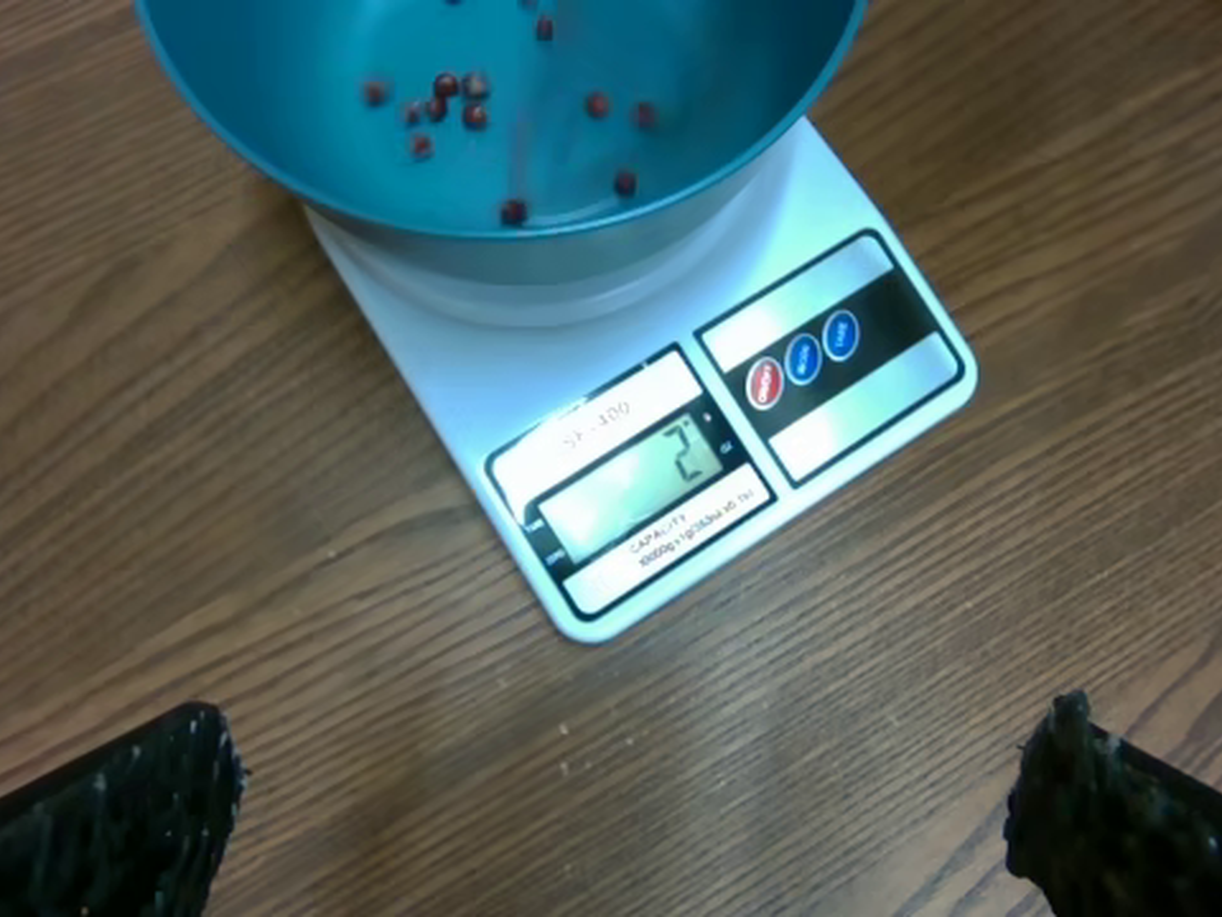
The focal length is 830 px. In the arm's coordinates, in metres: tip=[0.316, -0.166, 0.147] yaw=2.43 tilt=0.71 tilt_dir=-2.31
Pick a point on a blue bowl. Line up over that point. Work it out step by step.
Blue bowl: at (726, 62)
Going straight down, the gripper lands at: (621, 706)
Gap right in the image ≈ 0.028 m
Gap up in the image ≈ 0.184 m
Image right, in the arm's axes = (cos(yaw), sin(yaw)) = (cos(2.43), sin(2.43)) = (-0.757, 0.653)
Image up, in the arm's axes = (-sin(yaw), cos(yaw)) = (-0.653, -0.757)
Move = gap right × image right + gap up × image up = 0.028 × (-0.757, 0.653) + 0.184 × (-0.653, -0.757) = (-0.141, -0.121) m
Goal = tip + move = (0.316, -0.166) + (-0.141, -0.121) = (0.175, -0.287) m
Length of the move = √((-0.141)² + (-0.121)²) = 0.186 m
Lined up already (within 0.02 m)? 0.186 ≥ 0.02, so no
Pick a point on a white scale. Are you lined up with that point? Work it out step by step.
White scale: at (653, 424)
Going straight down, the gripper lands at: (621, 706)
Gap right in the image ≈ 0.008 m
Gap up in the image ≈ 0.080 m
Image right, in the arm's axes = (cos(yaw), sin(yaw)) = (cos(2.43), sin(2.43)) = (-0.757, 0.653)
Image up, in the arm's axes = (-sin(yaw), cos(yaw)) = (-0.653, -0.757)
Move = gap right × image right + gap up × image up = 0.008 × (-0.757, 0.653) + 0.080 × (-0.653, -0.757) = (-0.058, -0.055) m
Goal = tip + move = (0.316, -0.166) + (-0.058, -0.055) = (0.258, -0.221) m
Length of the move = √((-0.058)² + (-0.055)²) = 0.080 m
Lined up (within 0.02 m)? 0.080 ≥ 0.02, so no
